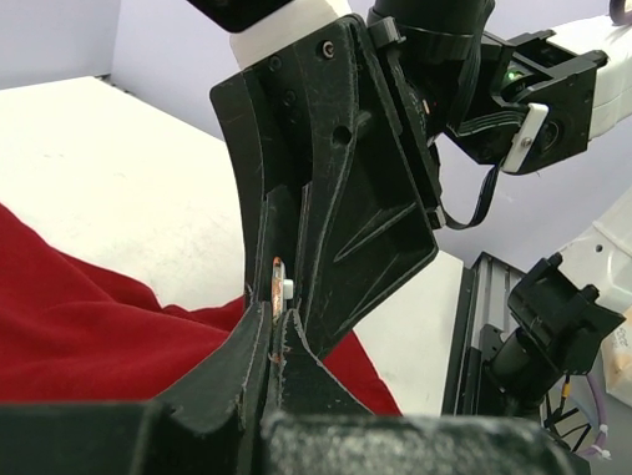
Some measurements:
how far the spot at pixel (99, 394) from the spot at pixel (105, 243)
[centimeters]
Roughly 19.0 cm in a straight line.

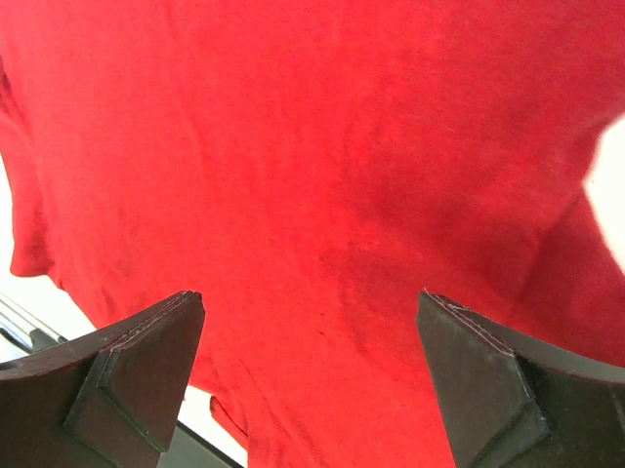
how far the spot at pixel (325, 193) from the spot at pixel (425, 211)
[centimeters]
Roughly 5.5 cm in a straight line.

